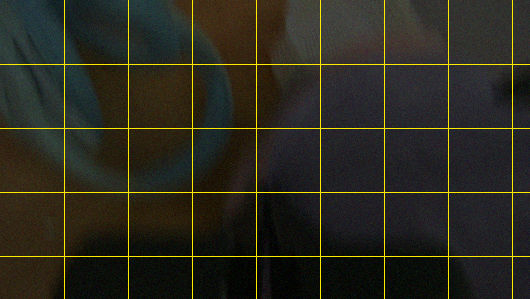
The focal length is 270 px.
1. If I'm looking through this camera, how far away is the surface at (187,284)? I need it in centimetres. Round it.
3 cm
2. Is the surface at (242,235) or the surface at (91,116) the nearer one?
The surface at (242,235)
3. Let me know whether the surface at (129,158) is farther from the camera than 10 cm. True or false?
True
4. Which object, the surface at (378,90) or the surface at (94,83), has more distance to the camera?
The surface at (94,83)
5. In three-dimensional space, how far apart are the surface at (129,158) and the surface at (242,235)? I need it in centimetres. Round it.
24 cm
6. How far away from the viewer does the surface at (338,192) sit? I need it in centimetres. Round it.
14 cm
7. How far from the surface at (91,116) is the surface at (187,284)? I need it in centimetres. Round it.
21 cm
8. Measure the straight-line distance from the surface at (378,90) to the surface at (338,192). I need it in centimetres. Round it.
7 cm
